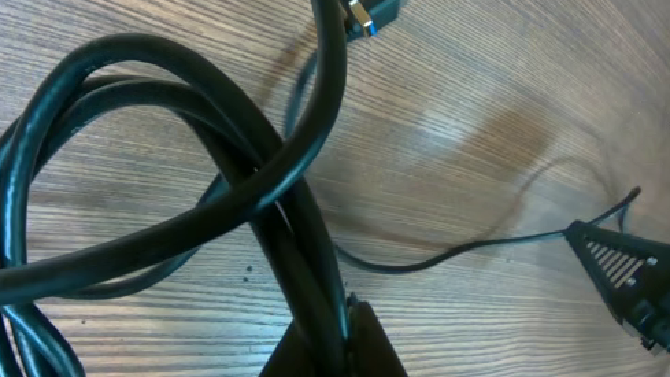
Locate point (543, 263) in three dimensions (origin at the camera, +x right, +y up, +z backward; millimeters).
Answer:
(206, -74, -440)

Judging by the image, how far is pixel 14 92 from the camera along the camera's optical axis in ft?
0.56

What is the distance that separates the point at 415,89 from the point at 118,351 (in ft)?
0.73

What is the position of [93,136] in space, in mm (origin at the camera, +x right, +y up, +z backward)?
(-104, 23, -191)

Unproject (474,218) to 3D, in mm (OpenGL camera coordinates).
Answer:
(111, -24, -354)

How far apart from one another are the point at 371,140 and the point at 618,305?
21.2 cm

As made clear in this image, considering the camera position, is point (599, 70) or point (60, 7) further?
point (599, 70)

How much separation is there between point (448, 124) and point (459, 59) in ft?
0.14

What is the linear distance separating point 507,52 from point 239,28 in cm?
19.7

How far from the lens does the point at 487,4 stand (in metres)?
0.28

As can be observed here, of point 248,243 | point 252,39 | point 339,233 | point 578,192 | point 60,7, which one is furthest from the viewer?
point 578,192

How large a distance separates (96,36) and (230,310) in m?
0.16

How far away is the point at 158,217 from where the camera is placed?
0.22m

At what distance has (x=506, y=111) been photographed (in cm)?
33.0

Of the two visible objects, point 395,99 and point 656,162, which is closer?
point 395,99

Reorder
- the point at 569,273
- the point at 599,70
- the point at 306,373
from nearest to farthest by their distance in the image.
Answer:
the point at 306,373 → the point at 599,70 → the point at 569,273

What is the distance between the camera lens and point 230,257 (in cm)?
24.9

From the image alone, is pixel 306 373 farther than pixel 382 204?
No

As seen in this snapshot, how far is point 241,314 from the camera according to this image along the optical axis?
267mm

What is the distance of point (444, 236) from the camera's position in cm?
34.2

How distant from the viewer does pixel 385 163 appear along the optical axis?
0.28 metres

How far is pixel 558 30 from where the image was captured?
1.081ft

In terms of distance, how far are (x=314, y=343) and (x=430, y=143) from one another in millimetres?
244
